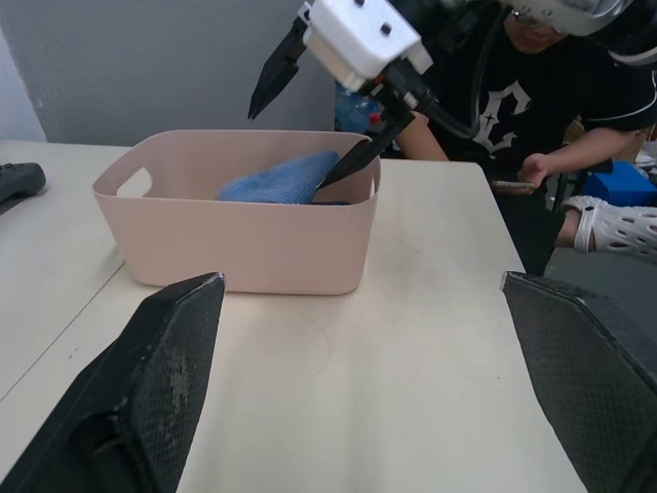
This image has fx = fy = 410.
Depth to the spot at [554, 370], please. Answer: 78 mm
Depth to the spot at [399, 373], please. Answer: 288 mm
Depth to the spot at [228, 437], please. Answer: 249 mm
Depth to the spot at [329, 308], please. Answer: 344 mm
